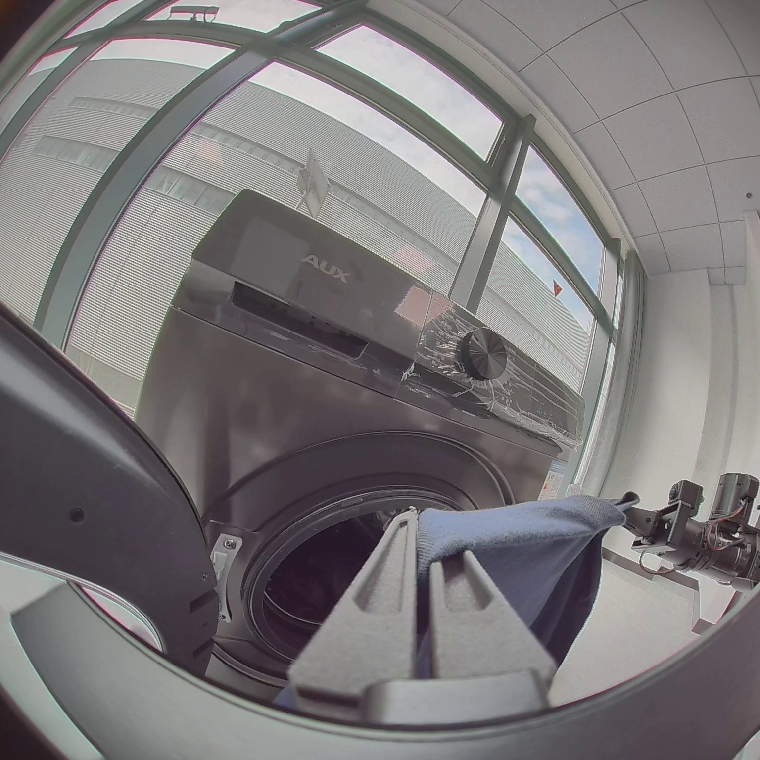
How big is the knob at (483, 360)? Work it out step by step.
Actual span ≈ 5.9 cm
Edge pixels: (483, 327), (483, 380)
Span in the image = 380 − 327 = 53 px
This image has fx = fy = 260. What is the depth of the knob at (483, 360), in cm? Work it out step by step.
Depth = focal length × actual span ÷ span in the image = 260 × 5.9 ÷ 53 = 28.9 cm
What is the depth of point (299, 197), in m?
0.828
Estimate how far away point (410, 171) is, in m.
1.034
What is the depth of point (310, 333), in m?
0.206
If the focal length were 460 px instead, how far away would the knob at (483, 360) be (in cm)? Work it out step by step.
Depth = focal length × actual span ÷ span in the image = 460 × 5.9 ÷ 53 = 51.2 cm
